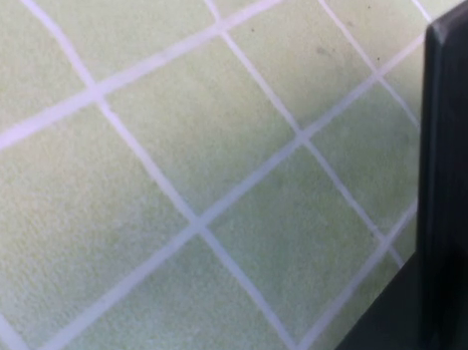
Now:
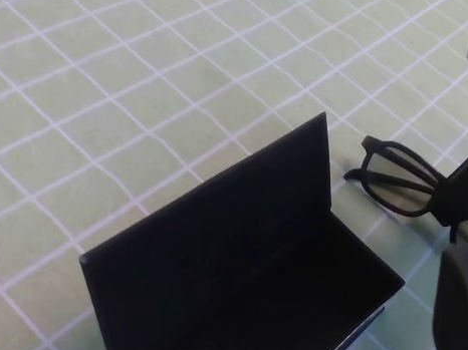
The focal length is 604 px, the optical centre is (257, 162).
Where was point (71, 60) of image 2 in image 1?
out of view
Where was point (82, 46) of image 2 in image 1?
out of view
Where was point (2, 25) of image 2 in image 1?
out of view
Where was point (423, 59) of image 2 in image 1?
out of view
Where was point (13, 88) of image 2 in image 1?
out of view
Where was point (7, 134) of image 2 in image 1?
out of view
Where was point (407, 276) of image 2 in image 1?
out of view
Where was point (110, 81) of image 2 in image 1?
out of view
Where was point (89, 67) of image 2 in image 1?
out of view
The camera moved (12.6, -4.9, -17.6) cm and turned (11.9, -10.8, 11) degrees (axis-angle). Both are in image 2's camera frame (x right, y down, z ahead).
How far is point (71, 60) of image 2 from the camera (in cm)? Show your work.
In image 1: out of view, so can't triangulate
Depth by eye ~ 47.7 cm
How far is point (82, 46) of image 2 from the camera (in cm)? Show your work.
In image 1: out of view, so can't triangulate
Depth by eye ~ 49.1 cm
